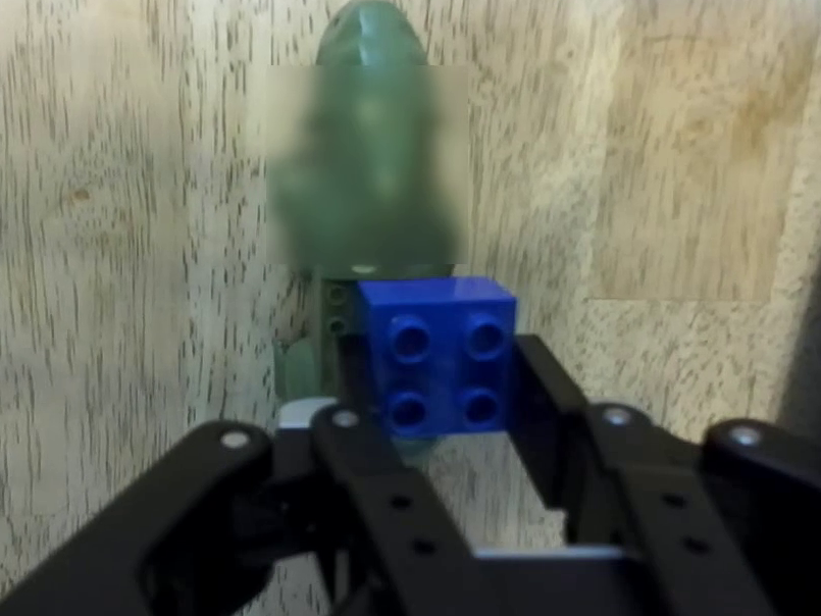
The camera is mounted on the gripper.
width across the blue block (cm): 3.1
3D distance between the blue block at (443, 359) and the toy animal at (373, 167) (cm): 4.6
